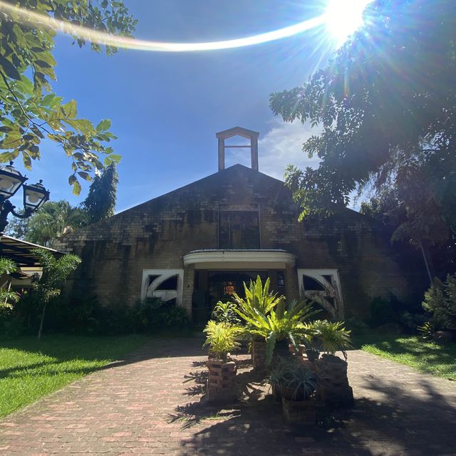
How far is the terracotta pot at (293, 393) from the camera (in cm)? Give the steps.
Endpoints: (281, 393), (304, 395)
Actual span ≈ 27.9 cm
Apparent span = √((304 - 281)² + (395 - 393)²) = 23 px
Focal length ≈ 290 px
Depth = focal length × actual span / apparent span = 290 × 27.9 / 23 = 351.8 cm
